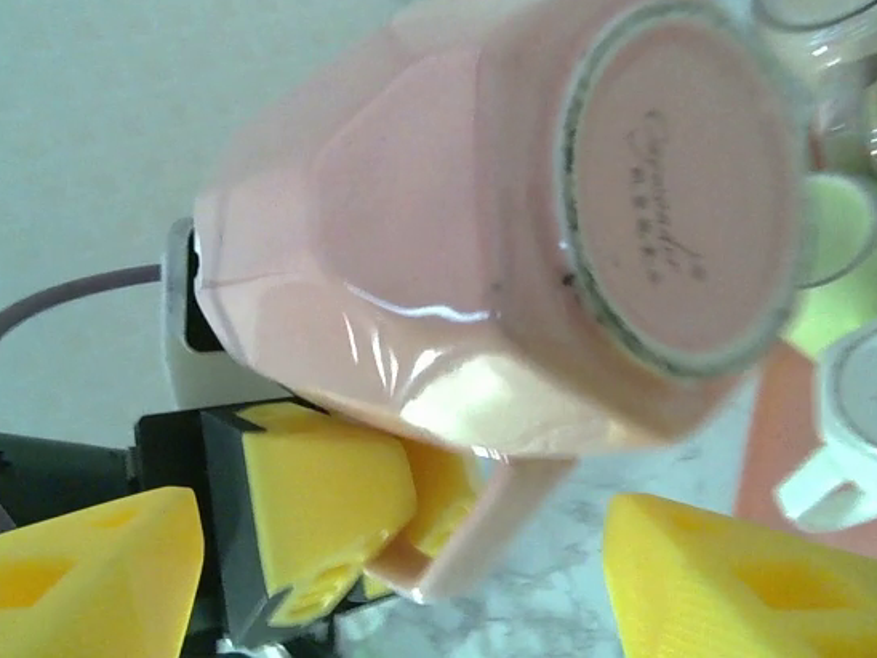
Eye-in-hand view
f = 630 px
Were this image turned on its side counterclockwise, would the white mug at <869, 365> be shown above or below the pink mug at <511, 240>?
above
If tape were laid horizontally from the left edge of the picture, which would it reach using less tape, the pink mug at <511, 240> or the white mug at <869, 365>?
the pink mug
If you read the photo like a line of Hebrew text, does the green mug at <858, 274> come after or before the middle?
before
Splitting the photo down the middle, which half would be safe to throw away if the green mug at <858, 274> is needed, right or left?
left
